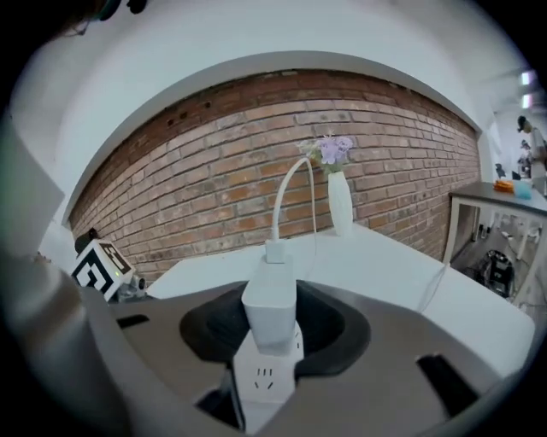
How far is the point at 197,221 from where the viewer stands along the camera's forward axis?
0.504 meters

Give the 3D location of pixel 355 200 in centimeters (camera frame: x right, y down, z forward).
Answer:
(33.9, -7.7, 49.4)

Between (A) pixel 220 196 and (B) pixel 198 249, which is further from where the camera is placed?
(B) pixel 198 249

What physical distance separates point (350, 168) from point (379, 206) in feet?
0.760

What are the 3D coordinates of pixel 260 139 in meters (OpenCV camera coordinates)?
(-0.055, -0.300, 0.446)

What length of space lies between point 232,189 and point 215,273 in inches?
12.05

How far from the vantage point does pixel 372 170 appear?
470 mm

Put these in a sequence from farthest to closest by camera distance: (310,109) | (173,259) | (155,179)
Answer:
(173,259) > (155,179) > (310,109)

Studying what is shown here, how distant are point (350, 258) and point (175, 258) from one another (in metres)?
0.735

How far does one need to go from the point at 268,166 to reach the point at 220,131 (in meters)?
0.251

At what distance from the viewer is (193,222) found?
19.84 inches

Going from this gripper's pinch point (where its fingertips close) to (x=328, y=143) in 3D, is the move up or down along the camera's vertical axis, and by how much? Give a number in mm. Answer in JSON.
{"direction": "up", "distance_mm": 269}

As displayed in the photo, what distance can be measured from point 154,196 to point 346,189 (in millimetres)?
808

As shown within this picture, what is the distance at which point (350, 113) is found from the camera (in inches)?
16.61

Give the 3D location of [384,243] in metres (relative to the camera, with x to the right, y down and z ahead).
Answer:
(0.307, 0.071, 0.297)

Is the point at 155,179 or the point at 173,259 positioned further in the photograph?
the point at 173,259

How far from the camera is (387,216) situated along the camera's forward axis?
1.671ft

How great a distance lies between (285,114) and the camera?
0.429 m

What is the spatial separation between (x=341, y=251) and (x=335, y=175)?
0.232m

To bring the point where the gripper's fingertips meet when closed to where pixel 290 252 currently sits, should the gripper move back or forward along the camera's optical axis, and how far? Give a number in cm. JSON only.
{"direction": "forward", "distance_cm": 30.4}

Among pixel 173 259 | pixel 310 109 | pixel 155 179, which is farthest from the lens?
pixel 173 259

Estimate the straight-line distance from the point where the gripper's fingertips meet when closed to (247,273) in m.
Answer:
0.263

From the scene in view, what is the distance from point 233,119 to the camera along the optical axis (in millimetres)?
429

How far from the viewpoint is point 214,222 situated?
1.654ft

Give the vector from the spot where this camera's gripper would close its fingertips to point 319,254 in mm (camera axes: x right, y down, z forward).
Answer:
(134, 51, 245)

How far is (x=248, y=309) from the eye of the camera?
0.072 m
